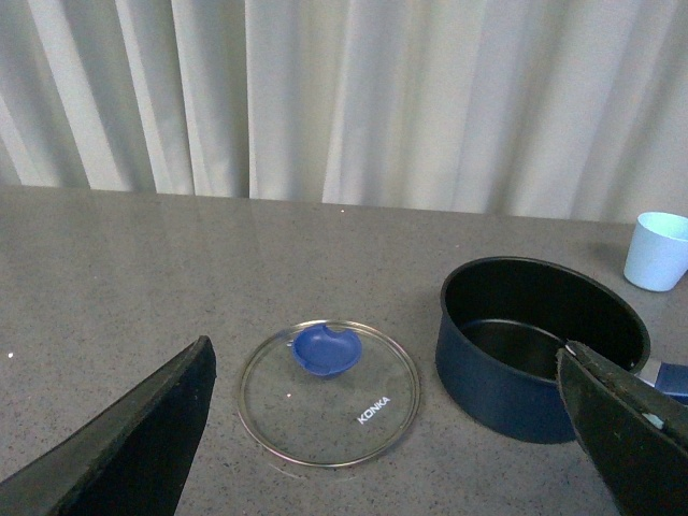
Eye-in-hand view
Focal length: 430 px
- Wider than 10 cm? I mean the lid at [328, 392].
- Yes
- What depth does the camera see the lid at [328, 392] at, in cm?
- 40 cm
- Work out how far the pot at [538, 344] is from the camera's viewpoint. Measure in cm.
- 45 cm
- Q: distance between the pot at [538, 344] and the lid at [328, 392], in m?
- 0.23 m
